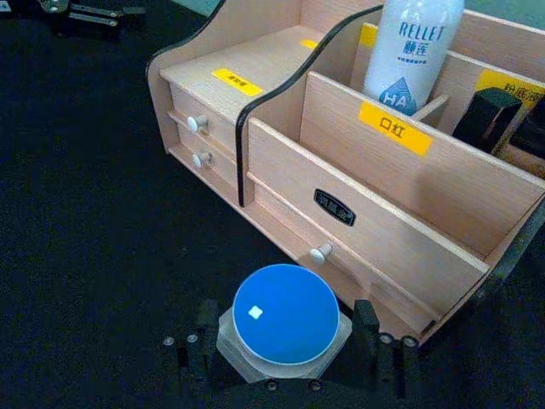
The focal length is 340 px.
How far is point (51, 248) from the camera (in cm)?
25.5
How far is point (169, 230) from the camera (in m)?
0.268
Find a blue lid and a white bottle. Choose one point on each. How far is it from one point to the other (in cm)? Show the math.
Blue lid: at (284, 307), depth: about 16.9 cm
White bottle: at (417, 30), depth: about 18.4 cm
Offset in the image plane: about 16.6 cm
Depth offset = 18.4 - 16.9 = 1.5 cm
Distance = sqrt(offset in the image plane^2 + depth offset^2) = sqrt(16.6^2 + 1.5^2) = 16.7 cm
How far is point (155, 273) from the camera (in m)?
0.242
